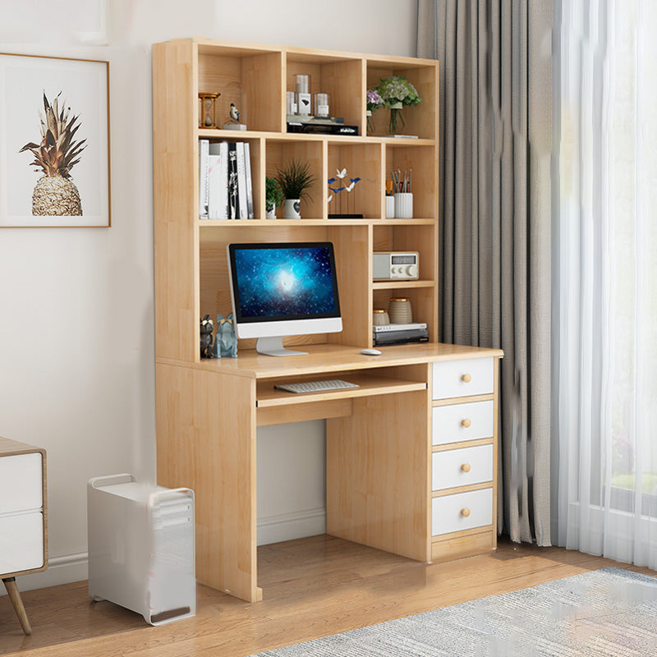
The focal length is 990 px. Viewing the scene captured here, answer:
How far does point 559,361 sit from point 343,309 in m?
0.92

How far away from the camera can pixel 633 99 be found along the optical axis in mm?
3748

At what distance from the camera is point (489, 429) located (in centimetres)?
401

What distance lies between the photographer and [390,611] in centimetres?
335

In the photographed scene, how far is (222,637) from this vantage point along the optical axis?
311 cm

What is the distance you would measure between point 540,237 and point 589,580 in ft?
4.39

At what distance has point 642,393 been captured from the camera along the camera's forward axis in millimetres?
3777

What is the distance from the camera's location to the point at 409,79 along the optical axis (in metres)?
4.34

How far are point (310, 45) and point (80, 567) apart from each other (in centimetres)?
229

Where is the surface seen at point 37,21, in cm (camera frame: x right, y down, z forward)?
(-101, -107, 345)

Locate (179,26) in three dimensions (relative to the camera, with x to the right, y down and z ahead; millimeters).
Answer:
(-567, -1149, 3775)

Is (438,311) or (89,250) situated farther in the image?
(438,311)

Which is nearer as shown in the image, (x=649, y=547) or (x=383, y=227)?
(x=649, y=547)

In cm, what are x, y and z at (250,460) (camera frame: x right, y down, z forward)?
(-27, 45, 340)

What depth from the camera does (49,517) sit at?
3.60 meters

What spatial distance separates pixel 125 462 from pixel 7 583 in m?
0.75

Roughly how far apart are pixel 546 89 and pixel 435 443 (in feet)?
4.83

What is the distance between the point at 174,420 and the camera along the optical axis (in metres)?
3.74

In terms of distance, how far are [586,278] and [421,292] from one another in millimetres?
748

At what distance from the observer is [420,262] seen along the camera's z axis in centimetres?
434

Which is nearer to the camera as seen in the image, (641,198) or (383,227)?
(641,198)
